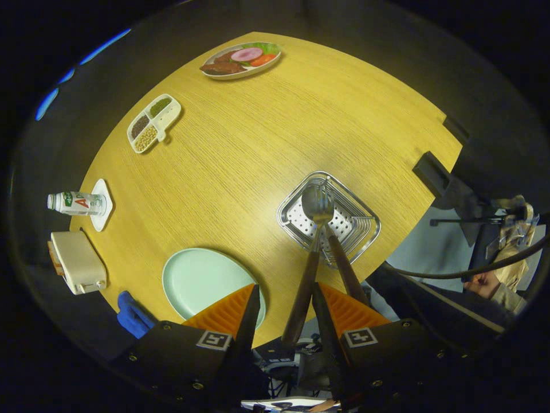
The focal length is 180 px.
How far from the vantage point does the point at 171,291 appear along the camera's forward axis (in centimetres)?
27.3

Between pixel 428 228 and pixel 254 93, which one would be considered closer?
pixel 254 93

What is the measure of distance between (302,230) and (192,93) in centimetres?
45.0

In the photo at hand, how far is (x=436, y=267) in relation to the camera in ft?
3.191

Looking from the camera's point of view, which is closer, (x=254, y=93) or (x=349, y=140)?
(x=349, y=140)

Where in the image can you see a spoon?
(316, 203)

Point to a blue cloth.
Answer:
(131, 314)

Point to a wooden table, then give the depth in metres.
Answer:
(259,131), 0.303 metres

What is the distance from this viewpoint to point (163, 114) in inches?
12.94

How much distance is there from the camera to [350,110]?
28.3cm

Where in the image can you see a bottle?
[75,202]

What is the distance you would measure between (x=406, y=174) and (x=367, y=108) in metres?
0.166

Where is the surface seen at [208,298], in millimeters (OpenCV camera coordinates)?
(-122, 187, 276)

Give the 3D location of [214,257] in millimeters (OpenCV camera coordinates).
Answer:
(-98, 92, 275)

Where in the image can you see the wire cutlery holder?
(360,214)

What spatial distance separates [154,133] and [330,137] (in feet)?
1.246

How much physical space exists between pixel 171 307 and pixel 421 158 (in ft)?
1.986

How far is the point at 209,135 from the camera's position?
12.48 inches

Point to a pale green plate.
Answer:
[202, 278]

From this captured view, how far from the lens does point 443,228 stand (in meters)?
0.991

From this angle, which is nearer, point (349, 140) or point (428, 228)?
point (349, 140)

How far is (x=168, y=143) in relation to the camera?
33.0cm

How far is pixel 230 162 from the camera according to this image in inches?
11.92
